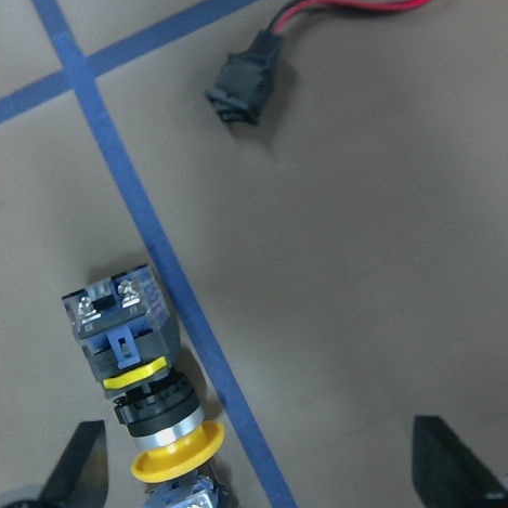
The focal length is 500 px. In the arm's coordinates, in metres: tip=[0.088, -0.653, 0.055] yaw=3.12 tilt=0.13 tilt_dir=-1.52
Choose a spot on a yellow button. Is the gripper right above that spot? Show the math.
Yellow button: at (137, 389)
Going straight down, the gripper lands at: (247, 384)
Offset right in the image ~ -0.044 m
Offset up in the image ~ 0.005 m
Image right, in the arm's axes = (cos(yaw), sin(yaw)) = (cos(3.12), sin(3.12)) = (-1.000, 0.022)
Image up, in the arm's axes = (-sin(yaw), cos(yaw)) = (-0.022, -1.000)
Move = offset right * image right + offset up * image up = -0.044 * (-1.000, 0.022) + 0.005 * (-0.022, -1.000) = (0.044, -0.006) m
Goal = tip + move = (0.088, -0.653) + (0.044, -0.006) = (0.132, -0.659) m
Distance to move = sqrt(0.044**2 + (-0.006)**2) = 0.044 m
Lined up (within 0.02 m)? 0.044 >= 0.02, so no
